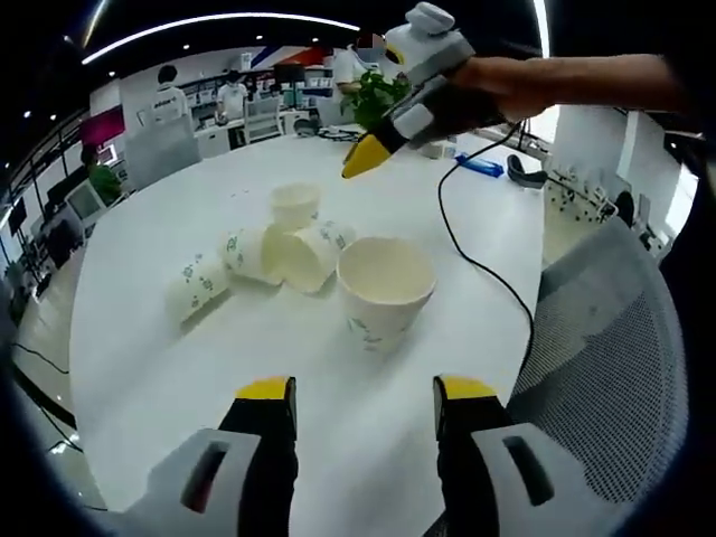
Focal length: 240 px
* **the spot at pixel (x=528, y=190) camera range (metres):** 0.643
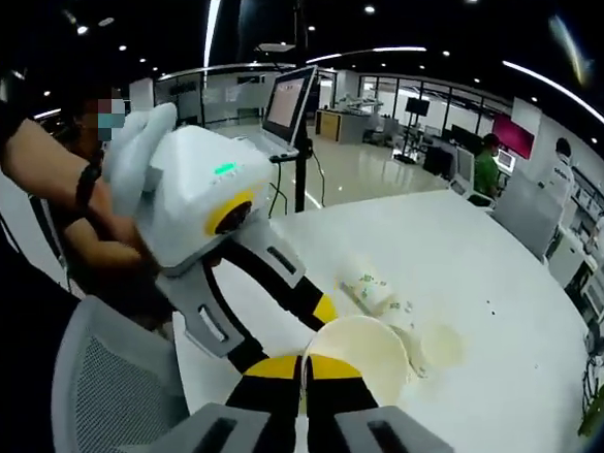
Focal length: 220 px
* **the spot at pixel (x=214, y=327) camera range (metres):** 0.120
